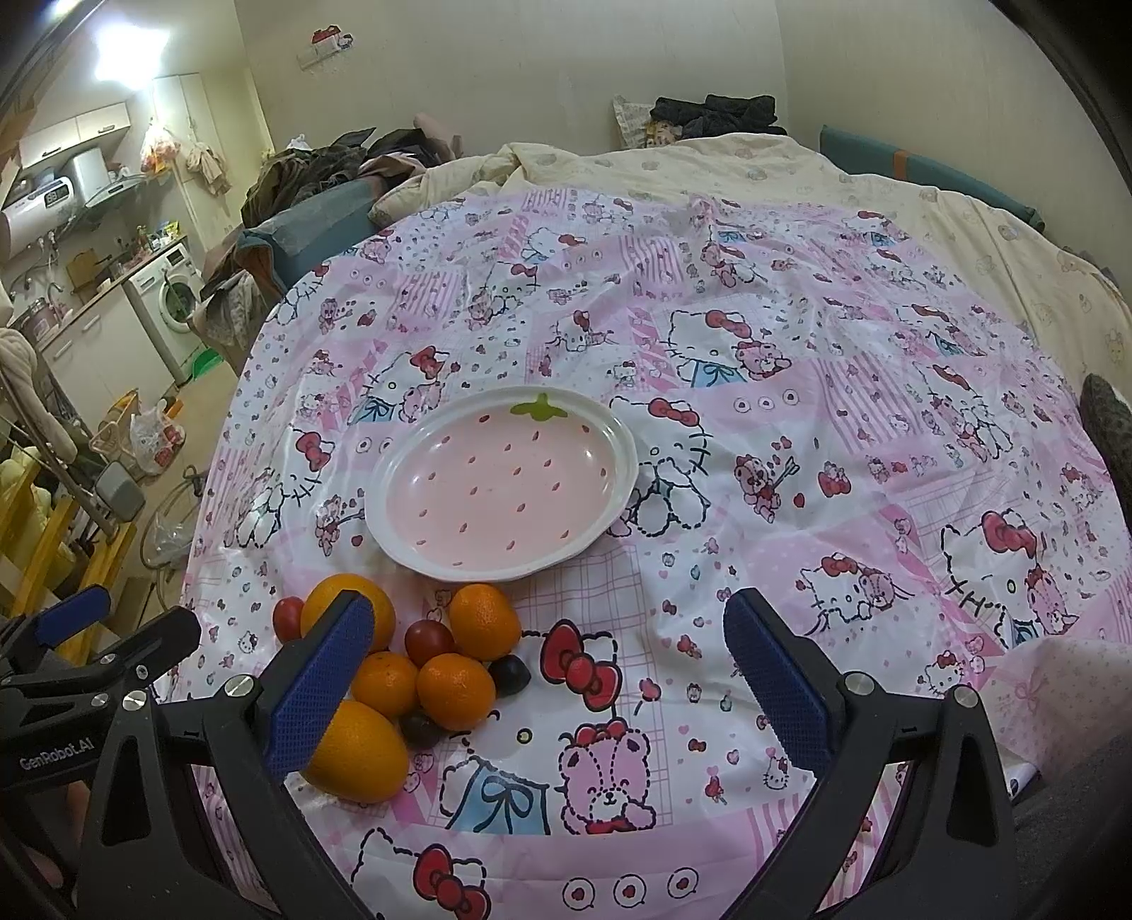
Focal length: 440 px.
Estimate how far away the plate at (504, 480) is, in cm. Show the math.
Actual size ≈ 19.7 cm
Opposite edges: (367, 526), (634, 444)
Size in pixels = sqrt((634 - 367)^2 + (526 - 444)^2) = 279 px
Distance from the camera = focal length * actual size / size in pixels = 440 * 19.7 / 279 = 31.1 cm
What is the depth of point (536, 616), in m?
0.25
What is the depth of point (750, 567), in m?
0.24
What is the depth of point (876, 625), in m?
0.19
